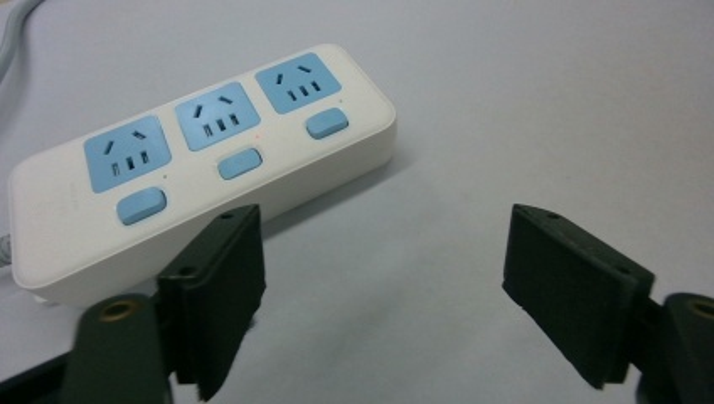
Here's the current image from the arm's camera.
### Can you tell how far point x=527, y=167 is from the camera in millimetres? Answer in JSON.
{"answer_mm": 183}

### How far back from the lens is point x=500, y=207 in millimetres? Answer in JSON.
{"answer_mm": 172}

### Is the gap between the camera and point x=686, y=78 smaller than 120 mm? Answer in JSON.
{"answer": false}

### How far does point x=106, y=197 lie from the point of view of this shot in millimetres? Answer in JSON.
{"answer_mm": 149}

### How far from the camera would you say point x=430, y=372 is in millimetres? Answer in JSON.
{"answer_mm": 137}

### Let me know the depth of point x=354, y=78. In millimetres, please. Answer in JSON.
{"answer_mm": 178}

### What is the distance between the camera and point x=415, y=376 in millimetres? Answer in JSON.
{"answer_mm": 136}

